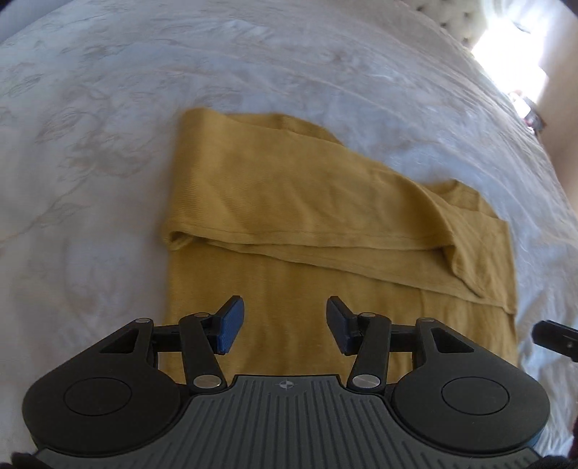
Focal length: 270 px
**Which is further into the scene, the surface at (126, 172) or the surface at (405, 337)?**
Looks like the surface at (126, 172).

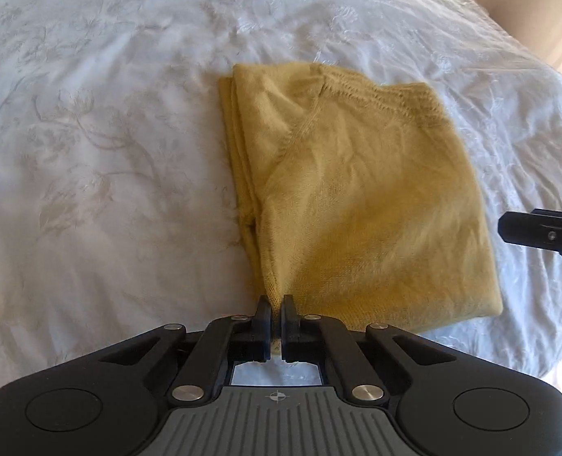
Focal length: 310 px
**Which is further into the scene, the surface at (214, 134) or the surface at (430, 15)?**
Looks like the surface at (430, 15).

